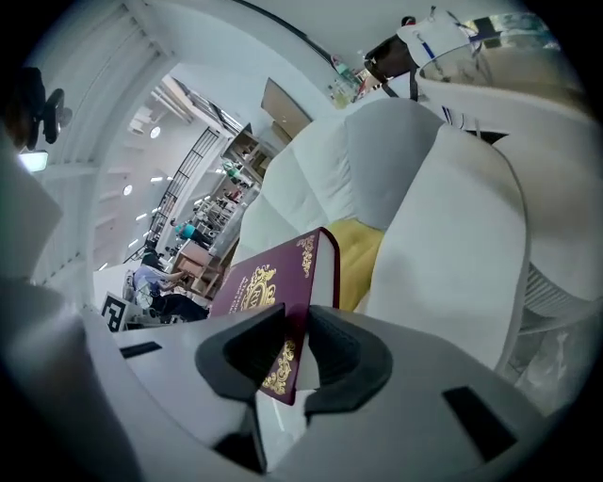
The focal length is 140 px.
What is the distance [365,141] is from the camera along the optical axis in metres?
0.29

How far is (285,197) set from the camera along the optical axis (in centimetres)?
56.3

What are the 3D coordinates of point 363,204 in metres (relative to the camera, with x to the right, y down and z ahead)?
(0.177, -0.084, 0.361)

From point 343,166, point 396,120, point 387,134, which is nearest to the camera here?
point 396,120

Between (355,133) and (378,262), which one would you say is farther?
(355,133)

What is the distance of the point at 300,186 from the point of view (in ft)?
1.72

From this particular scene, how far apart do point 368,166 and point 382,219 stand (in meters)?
0.13

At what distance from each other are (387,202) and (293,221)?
0.37 metres

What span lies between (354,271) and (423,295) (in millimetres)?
162

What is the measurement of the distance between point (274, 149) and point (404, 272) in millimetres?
2246

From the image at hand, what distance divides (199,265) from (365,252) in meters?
2.09

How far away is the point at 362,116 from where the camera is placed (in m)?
0.28

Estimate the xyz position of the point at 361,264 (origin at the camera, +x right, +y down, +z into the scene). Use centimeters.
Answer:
(14.3, 6.4, 30.3)

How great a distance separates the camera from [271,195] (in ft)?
1.97

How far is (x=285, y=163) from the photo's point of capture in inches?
21.23

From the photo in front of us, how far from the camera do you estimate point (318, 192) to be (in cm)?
49.0

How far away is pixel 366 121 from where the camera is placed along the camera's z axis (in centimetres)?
27.3

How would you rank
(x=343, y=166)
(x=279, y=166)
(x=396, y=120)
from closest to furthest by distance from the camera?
(x=396, y=120) → (x=343, y=166) → (x=279, y=166)

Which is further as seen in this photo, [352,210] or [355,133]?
[352,210]

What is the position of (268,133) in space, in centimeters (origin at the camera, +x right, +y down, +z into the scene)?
(-41.6, -148.5, 177.8)

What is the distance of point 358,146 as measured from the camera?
0.31 metres

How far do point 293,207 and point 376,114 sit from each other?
407 mm
